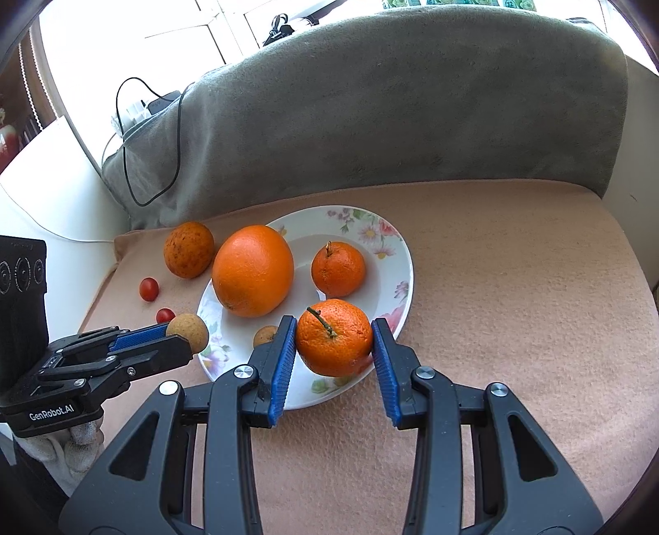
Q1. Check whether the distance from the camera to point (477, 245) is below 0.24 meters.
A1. yes

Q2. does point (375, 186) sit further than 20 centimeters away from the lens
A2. yes

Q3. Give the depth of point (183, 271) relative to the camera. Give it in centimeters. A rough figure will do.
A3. 26 centimeters, roughly.

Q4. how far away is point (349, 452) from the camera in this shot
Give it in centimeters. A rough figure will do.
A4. Close to 12 centimeters.

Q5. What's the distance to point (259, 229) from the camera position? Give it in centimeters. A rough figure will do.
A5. Maybe 19 centimeters.

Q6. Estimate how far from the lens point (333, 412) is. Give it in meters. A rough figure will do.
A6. The depth is 0.14 meters.

